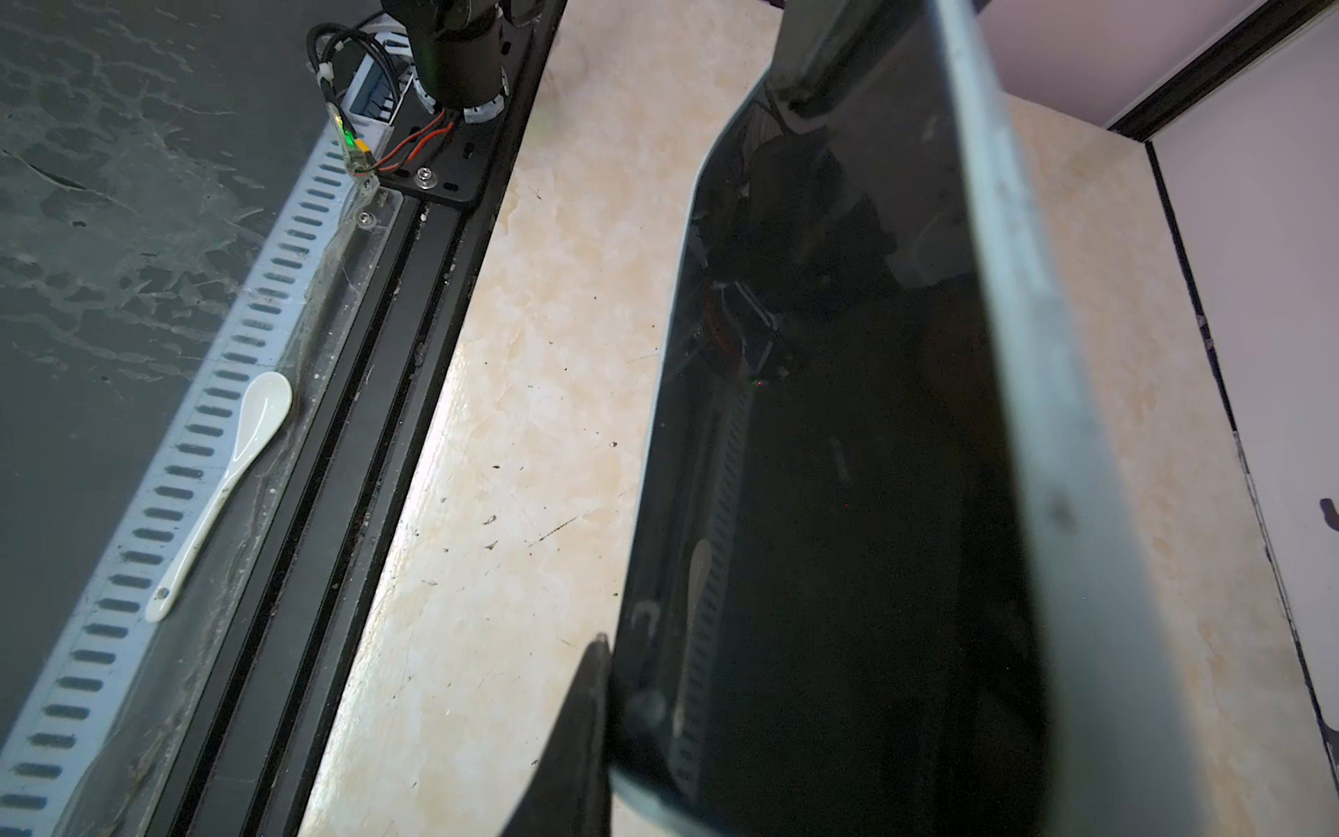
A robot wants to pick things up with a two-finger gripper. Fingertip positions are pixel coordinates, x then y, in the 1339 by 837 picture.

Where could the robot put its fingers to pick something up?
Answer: [[197, 485], [259, 499]]

